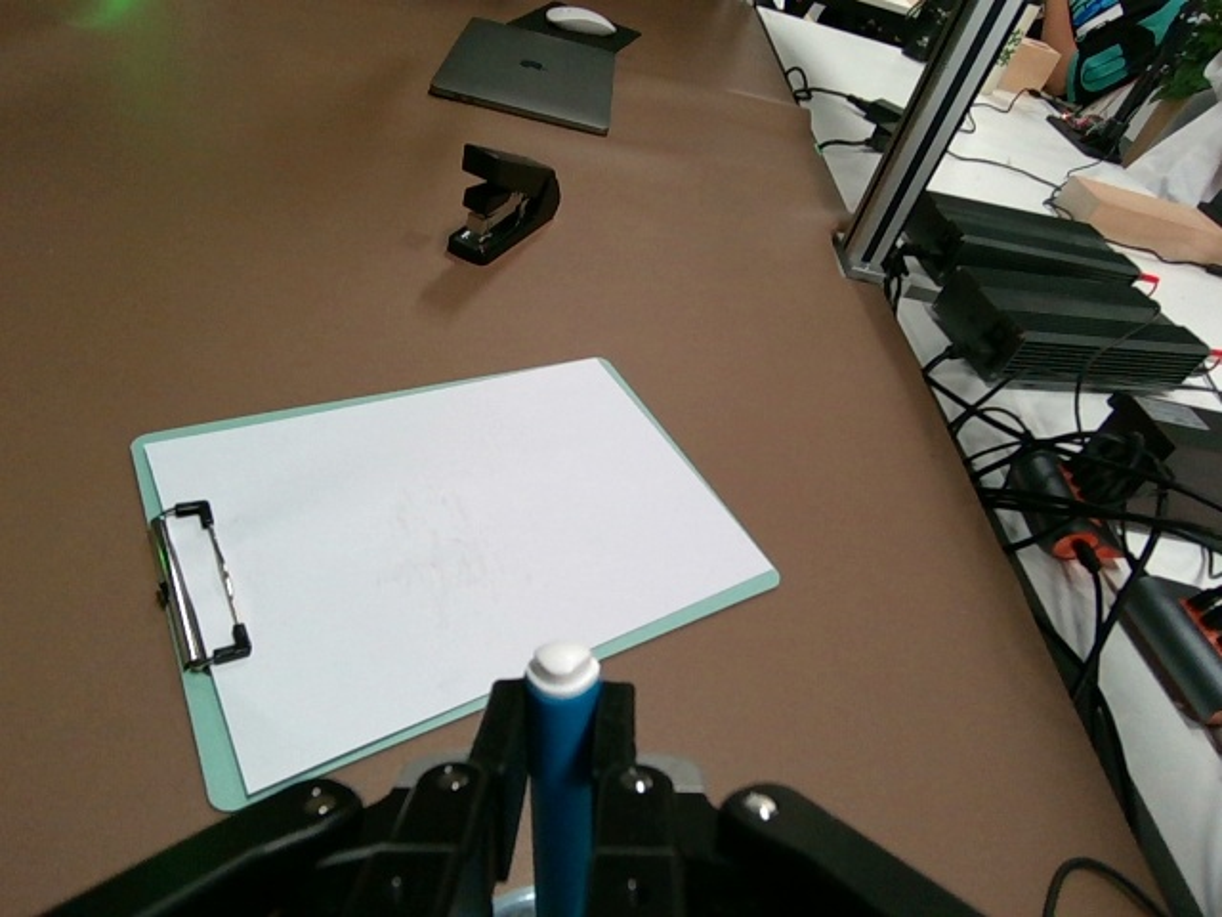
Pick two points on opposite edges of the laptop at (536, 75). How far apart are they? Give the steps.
True span ≈ 20.7 cm
Edge pixels: (449, 54), (611, 93)
Span in pixels = sqrt((611 - 449)^2 + (93 - 54)^2) = 167 px
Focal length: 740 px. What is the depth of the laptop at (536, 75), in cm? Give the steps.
Distance = focal length * true span / span in pixels = 740 * 20.7 / 167 = 91.7 cm
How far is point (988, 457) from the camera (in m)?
0.606
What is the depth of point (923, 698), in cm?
40.8
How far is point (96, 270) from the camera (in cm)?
49.4
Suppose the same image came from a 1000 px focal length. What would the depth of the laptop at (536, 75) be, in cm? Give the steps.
Distance = focal length * true span / span in pixels = 1000 * 20.7 / 167 = 124.0 cm
